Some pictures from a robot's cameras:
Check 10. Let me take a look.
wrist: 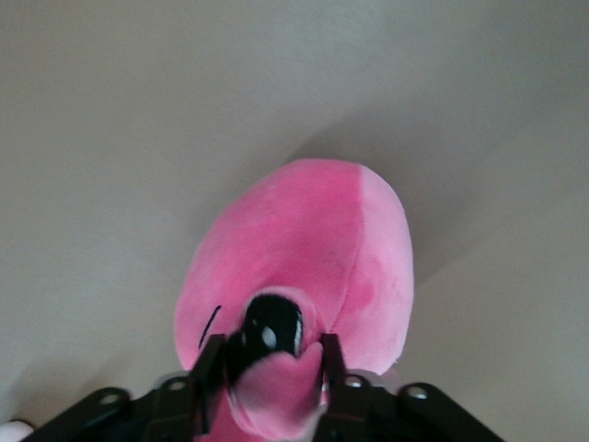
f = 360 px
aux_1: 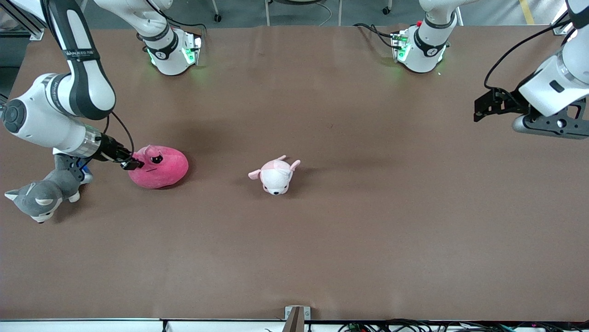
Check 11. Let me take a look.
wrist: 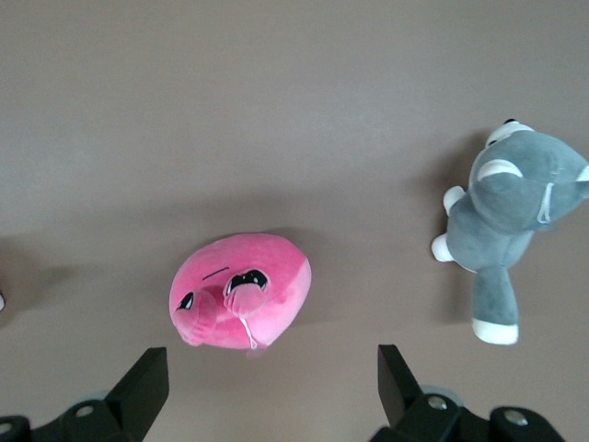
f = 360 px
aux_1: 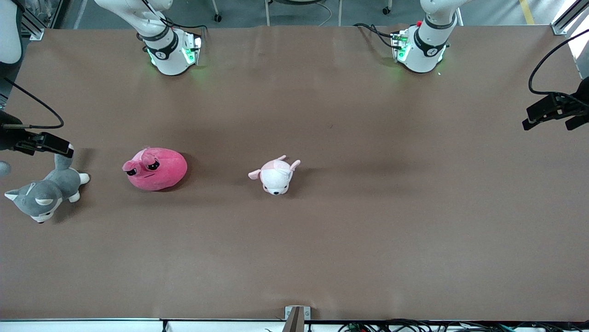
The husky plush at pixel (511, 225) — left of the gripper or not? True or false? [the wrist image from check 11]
False

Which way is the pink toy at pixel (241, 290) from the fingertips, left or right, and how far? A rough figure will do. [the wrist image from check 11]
0.04m to the left

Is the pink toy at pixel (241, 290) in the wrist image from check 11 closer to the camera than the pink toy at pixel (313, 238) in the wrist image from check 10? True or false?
False

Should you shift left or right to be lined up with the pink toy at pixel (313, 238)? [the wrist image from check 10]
Right

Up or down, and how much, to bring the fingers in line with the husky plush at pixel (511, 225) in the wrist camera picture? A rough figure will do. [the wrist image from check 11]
0.03m up

